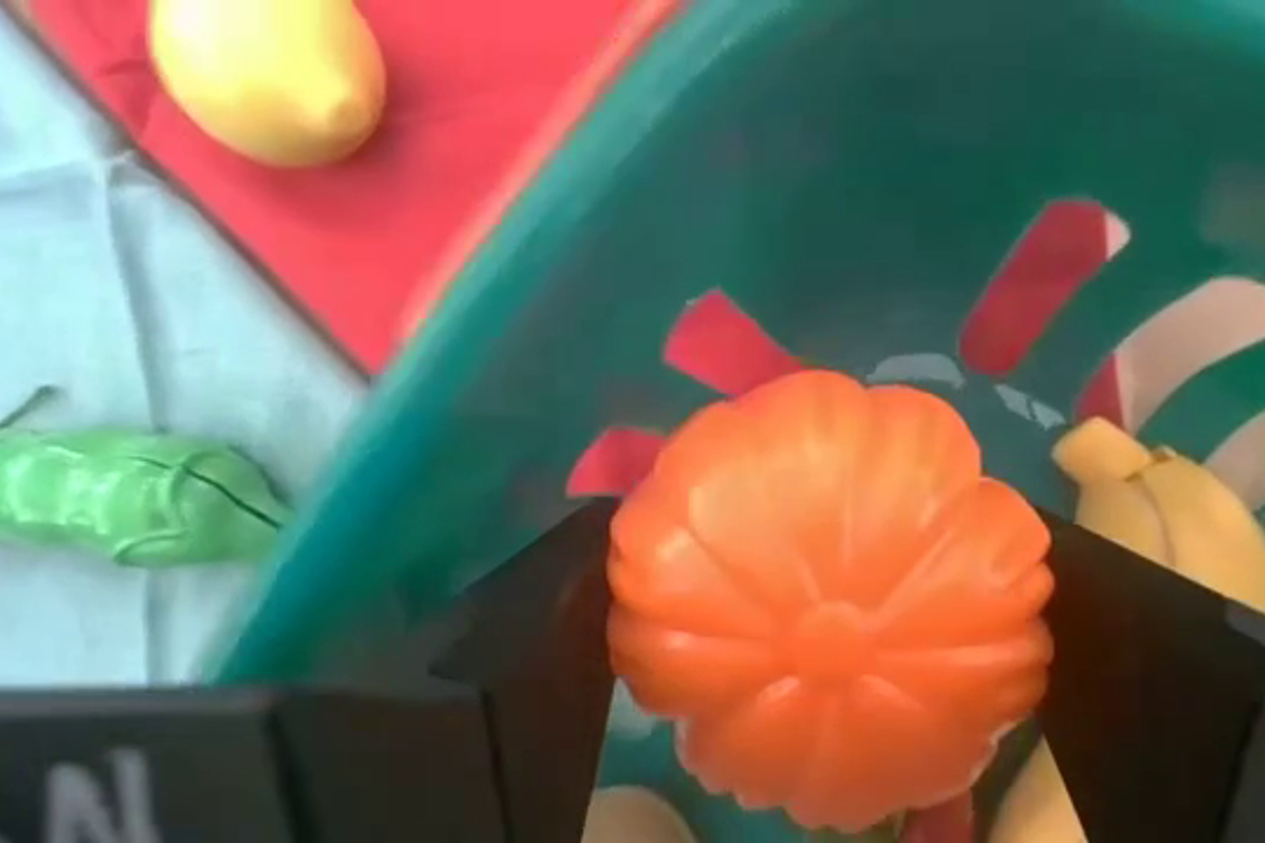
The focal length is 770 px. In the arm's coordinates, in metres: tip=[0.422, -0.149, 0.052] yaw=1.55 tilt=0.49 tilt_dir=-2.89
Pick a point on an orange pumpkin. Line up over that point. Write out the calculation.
Orange pumpkin: pixel (830, 595)
Spot straight below the gripper: (801, 551)
Gap right in the image ≈ 0.005 m
Gap up in the image ≈ -0.004 m
Image right, in the arm's axes = (cos(yaw), sin(yaw)) = (cos(1.55), sin(1.55)) = (0.021, 1.000)
Image up, in the arm's axes = (-sin(yaw), cos(yaw)) = (-1.000, 0.021)
Move = gap right × image right + gap up × image up = 0.005 × (0.021, 1.000) + (-0.004) × (-1.000, 0.021) = (0.004, 0.005) m
Goal = tip + move = (0.422, -0.149) + (0.004, 0.005) = (0.426, -0.144) m
Length of the move = √(0.004² + 0.005²) = 0.006 m
Already lined up (within 0.02 m)? 0.006 < 0.02, so yes
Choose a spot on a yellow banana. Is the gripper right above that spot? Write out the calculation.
Yellow banana: pixel (1172, 528)
Spot straight below the gripper: (801, 551)
Gap right in the image ≈ 0.061 m
Gap up in the image ≈ 0.002 m
Image right, in the arm's axes = (cos(yaw), sin(yaw)) = (cos(1.55), sin(1.55)) = (0.021, 1.000)
Image up, in the arm's axes = (-sin(yaw), cos(yaw)) = (-1.000, 0.021)
Move = gap right × image right + gap up × image up = 0.061 × (0.021, 1.000) + 0.002 × (-1.000, 0.021) = (-0.001, 0.061) m
Goal = tip + move = (0.422, -0.149) + (-0.001, 0.061) = (0.421, -0.088) m
Length of the move = √((-0.001)² + 0.061²) = 0.061 m
Lined up (within 0.02 m)? 0.061 ≥ 0.02, so no
